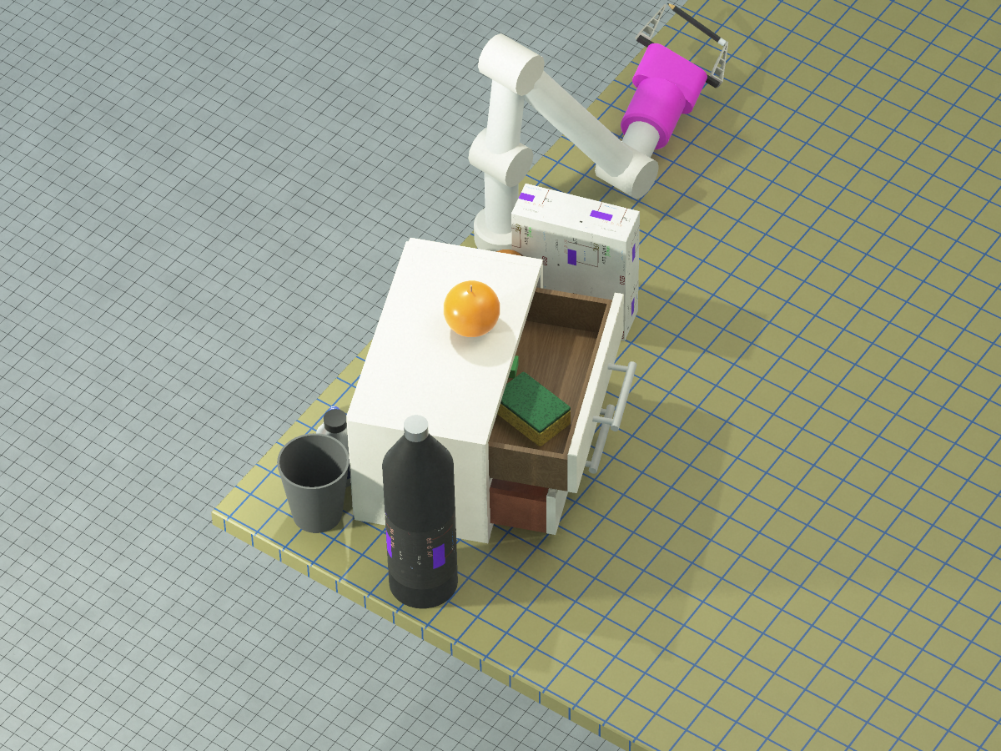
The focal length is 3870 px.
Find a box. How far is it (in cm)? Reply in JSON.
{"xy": [580, 244], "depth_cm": 507.0}
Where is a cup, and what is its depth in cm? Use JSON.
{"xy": [314, 480], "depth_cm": 499.9}
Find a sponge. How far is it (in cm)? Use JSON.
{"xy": [533, 409], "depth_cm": 492.3}
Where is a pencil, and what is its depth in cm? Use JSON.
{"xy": [697, 24], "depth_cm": 544.8}
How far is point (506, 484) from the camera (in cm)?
500.6
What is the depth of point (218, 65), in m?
6.68
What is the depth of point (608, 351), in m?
4.95
